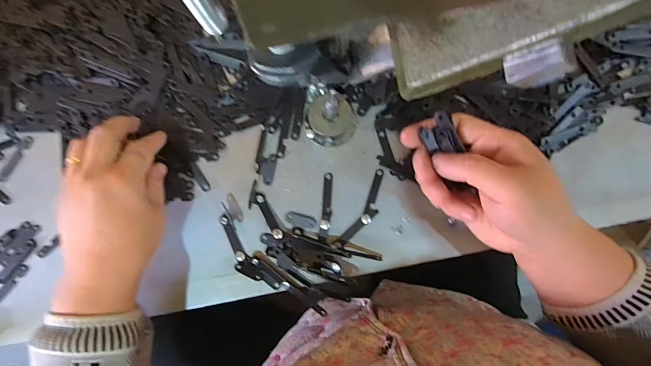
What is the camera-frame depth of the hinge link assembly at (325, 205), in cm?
33.9
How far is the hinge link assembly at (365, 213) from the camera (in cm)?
33.7
